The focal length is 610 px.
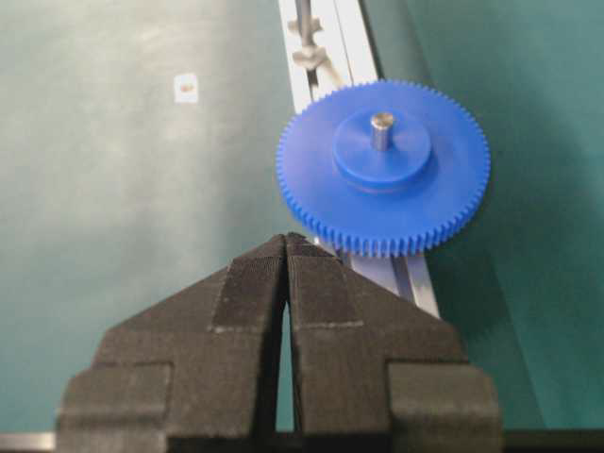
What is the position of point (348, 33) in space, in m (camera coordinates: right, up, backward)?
(0.037, 0.147, -0.447)

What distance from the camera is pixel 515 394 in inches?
12.50

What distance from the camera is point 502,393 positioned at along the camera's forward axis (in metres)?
0.319

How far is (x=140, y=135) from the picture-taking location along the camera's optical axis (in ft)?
1.460

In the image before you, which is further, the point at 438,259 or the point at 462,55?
the point at 462,55

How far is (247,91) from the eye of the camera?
45.8 centimetres

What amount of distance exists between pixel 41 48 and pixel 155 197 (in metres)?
0.201

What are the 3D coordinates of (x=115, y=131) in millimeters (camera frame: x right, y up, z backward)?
(-134, 76, -450)

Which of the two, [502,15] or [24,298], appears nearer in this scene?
[24,298]

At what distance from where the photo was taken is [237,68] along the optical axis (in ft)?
1.550

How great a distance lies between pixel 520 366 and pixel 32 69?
428 millimetres

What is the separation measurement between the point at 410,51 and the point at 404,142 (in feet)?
0.505

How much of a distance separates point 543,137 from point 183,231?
0.802ft

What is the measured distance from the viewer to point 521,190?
0.385 metres

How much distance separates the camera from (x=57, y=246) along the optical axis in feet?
1.311

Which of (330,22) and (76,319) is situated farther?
(330,22)

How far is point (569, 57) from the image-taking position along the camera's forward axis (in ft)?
1.451

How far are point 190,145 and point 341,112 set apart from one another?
0.123 meters

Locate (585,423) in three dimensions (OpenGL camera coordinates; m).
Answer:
(0.144, -0.094, -0.306)

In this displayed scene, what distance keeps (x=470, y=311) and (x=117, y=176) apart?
9.89 inches

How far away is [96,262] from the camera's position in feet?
1.278
